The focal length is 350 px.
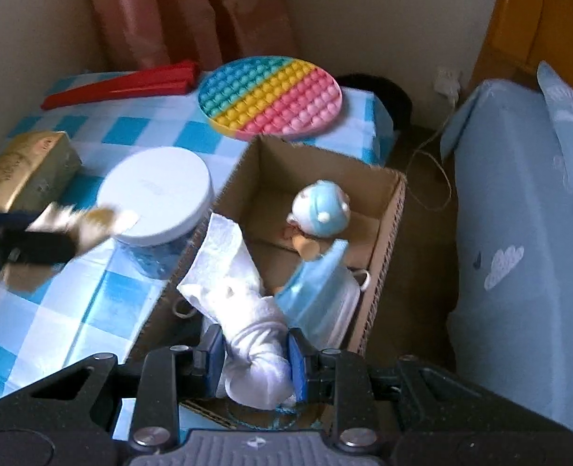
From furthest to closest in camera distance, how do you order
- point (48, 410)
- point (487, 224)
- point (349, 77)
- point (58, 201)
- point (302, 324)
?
point (349, 77)
point (487, 224)
point (58, 201)
point (302, 324)
point (48, 410)

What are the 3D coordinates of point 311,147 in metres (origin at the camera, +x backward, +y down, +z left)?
(-0.293, -0.073, -0.022)

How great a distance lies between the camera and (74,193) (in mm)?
359

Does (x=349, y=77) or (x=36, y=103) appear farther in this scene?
(x=349, y=77)

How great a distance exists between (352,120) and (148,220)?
301 millimetres

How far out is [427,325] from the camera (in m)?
0.847

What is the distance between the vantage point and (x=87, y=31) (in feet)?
1.815

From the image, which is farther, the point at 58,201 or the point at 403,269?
the point at 403,269

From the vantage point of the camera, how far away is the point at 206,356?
101mm

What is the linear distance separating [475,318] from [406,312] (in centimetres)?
24.5

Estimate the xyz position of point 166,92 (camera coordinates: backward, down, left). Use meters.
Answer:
(-0.460, -0.207, 0.170)

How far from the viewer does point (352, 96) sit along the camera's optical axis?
0.470 m

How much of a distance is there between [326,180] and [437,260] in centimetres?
76.5

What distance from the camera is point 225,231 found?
0.522 feet

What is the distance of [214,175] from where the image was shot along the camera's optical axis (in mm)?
375

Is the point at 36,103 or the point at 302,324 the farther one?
the point at 36,103

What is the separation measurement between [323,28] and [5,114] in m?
0.950

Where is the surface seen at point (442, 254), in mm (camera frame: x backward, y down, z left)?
(-964, 59, -461)

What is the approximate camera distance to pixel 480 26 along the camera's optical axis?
32.59 inches

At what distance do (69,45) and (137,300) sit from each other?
1.865 ft

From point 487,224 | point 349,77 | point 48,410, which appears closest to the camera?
point 48,410

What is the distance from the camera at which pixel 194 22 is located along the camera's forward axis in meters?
0.587
